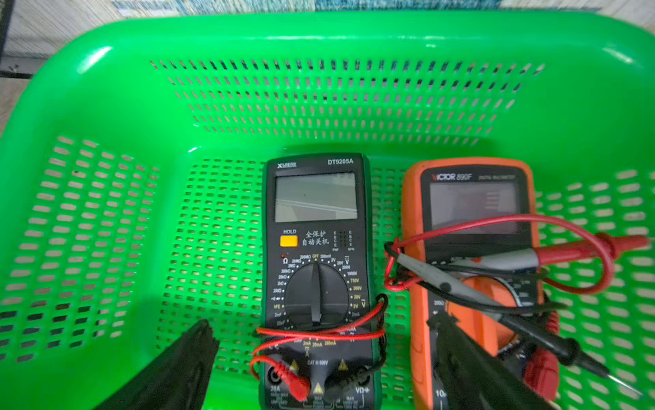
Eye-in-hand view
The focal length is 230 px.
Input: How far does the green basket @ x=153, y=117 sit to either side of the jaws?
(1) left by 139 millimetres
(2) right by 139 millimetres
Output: (1)
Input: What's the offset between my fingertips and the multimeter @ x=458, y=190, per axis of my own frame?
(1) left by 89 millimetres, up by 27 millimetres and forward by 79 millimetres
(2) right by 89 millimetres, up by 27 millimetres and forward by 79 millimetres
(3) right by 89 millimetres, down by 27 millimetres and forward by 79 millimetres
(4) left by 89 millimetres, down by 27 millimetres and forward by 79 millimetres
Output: (2)
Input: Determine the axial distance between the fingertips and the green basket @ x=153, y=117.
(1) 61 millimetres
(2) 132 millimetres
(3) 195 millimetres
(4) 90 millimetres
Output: (2)
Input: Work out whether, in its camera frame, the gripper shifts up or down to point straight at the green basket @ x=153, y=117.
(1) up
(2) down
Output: (1)
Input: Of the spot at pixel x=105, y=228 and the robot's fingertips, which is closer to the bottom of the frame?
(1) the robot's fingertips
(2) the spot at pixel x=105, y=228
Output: (1)
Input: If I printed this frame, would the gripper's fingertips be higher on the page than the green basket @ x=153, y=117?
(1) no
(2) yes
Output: (1)
